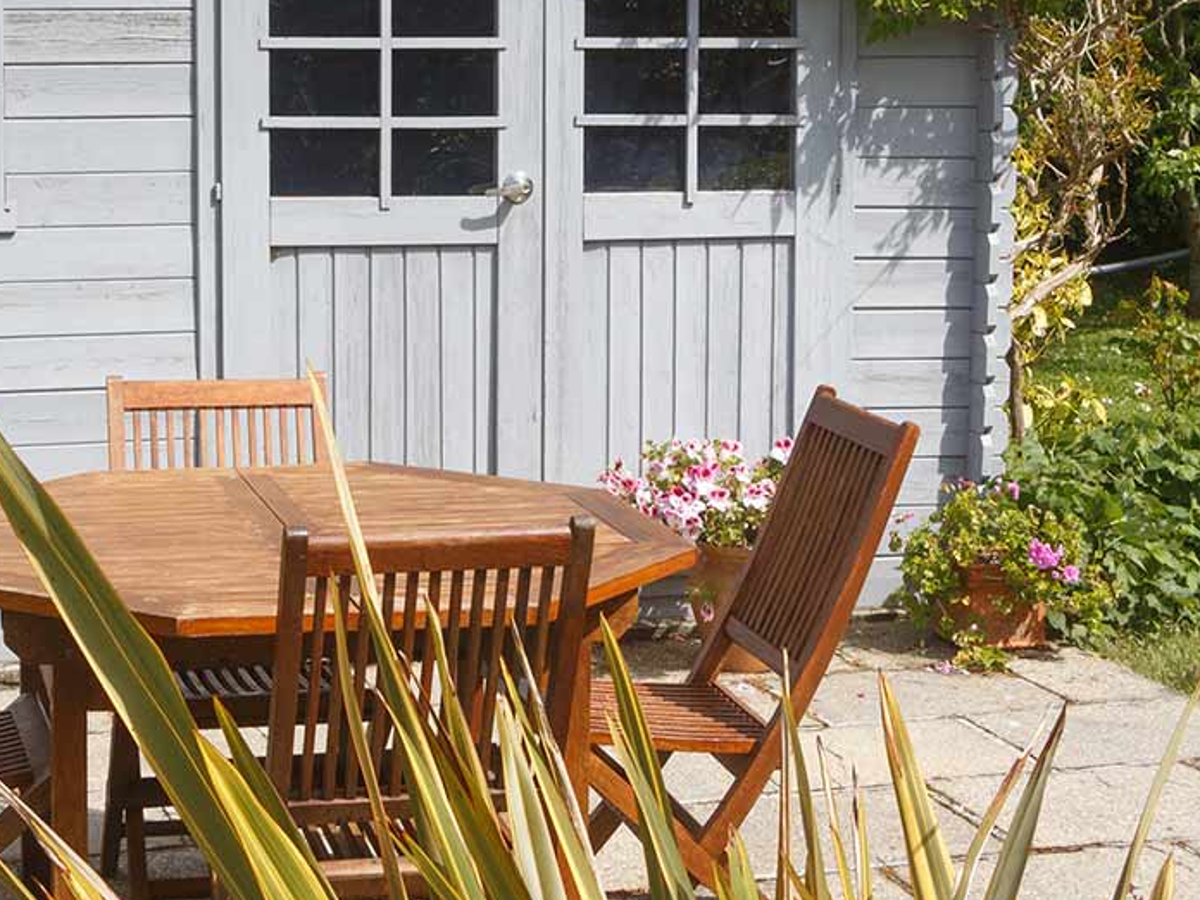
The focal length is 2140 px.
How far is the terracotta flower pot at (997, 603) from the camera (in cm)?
640.6
